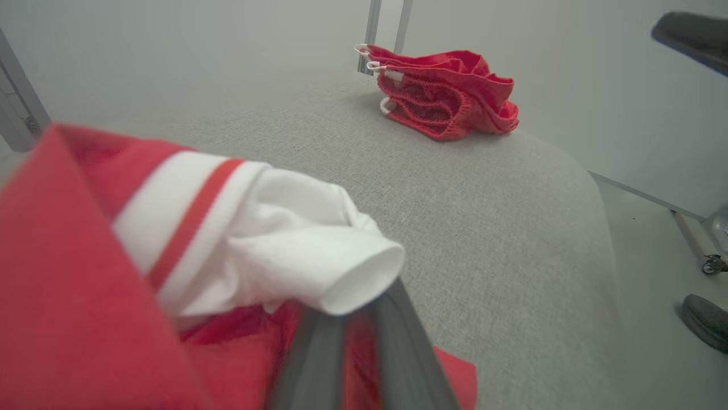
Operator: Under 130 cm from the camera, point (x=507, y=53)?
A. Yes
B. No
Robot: A
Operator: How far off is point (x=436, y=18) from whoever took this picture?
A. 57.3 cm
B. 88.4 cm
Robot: B
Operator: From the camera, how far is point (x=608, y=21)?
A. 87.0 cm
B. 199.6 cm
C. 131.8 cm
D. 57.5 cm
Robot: D
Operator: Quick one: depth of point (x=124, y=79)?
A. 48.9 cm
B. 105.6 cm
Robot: A
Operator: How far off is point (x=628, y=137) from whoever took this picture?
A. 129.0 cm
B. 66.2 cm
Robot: B
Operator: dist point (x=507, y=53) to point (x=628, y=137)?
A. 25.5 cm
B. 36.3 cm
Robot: B
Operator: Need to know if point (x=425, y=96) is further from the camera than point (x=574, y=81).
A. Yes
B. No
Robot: B
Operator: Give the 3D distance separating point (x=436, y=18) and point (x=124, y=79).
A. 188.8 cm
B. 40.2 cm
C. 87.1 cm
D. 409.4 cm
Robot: C
